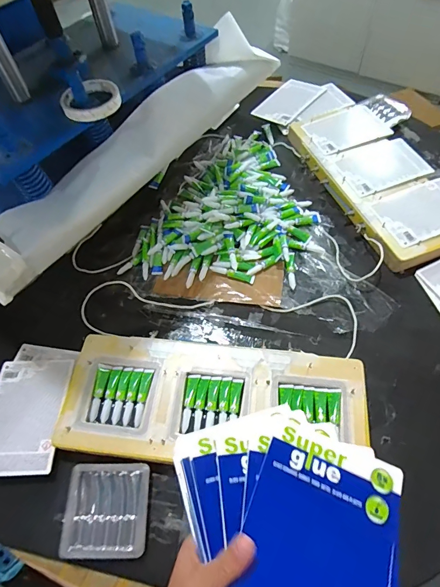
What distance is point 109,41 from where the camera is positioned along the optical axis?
656 mm

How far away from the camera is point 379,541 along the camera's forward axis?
284 mm

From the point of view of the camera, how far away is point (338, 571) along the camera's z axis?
0.894ft

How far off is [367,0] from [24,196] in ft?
7.87

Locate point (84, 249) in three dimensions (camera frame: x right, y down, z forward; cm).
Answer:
(-26.5, -8.6, 69.8)

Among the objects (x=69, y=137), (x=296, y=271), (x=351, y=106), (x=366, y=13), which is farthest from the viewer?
(x=366, y=13)

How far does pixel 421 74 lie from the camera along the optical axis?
2053 millimetres

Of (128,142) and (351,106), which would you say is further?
(351,106)

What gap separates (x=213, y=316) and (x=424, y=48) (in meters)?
2.26

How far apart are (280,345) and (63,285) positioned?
15.82 inches

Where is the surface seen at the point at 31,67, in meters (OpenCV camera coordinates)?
(-0.309, -0.371, 0.585)

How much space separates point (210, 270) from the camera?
64.3cm

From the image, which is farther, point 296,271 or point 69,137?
point 296,271

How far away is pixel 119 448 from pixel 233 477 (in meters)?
0.24

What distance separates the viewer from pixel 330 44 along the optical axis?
7.520 ft

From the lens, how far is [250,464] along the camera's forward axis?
314mm

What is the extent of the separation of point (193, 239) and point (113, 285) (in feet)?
0.55

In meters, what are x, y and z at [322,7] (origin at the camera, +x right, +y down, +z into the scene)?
(0.622, -1.732, 2.162)

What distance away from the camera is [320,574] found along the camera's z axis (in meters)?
0.27

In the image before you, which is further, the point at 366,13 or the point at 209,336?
the point at 366,13

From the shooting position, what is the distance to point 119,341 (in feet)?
1.84

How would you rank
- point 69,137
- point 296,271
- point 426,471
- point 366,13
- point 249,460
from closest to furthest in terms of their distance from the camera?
point 249,460, point 426,471, point 69,137, point 296,271, point 366,13

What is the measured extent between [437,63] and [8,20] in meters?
2.27
